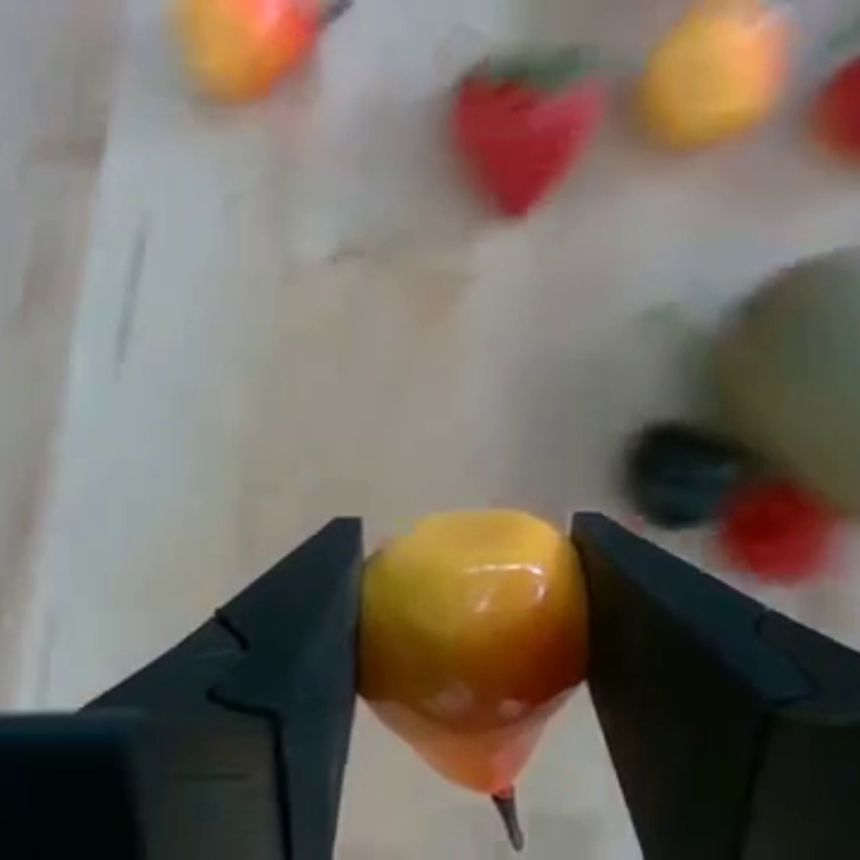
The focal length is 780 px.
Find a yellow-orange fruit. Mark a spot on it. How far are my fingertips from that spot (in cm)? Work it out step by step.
Where the fingertips would meet: at (480, 560), depth: about 10.9 cm
Yellow-orange fruit: at (471, 615), depth: about 8.8 cm
Forward = object depth - fingertip depth = 8.8 - 10.9 = -2.1 cm
Right of the fingertips: about -0.3 cm
Down from the fingertips: about 0.3 cm
Total distance = sqrt(forward^2 + right^2 + down^2) = sqrt((-2.1)^2 + (-0.3)^2 + 0.3^2) = 2.1 cm
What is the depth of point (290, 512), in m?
0.176
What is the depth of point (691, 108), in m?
0.176
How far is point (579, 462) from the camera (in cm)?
18.4
